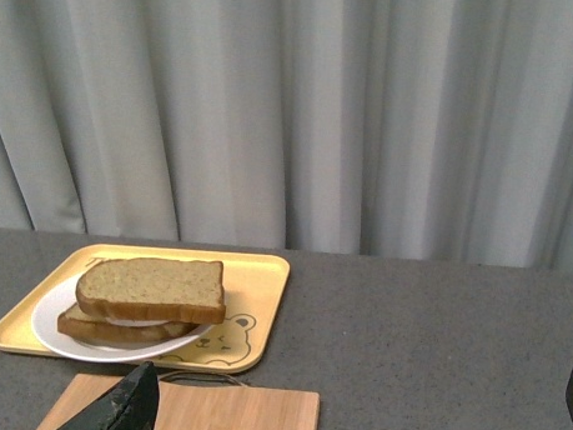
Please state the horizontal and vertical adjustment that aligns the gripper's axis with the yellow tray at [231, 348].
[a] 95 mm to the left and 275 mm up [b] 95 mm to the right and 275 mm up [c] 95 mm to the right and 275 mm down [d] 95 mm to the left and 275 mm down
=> [d] 95 mm to the left and 275 mm down
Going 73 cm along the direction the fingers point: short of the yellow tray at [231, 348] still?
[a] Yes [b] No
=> [b] No
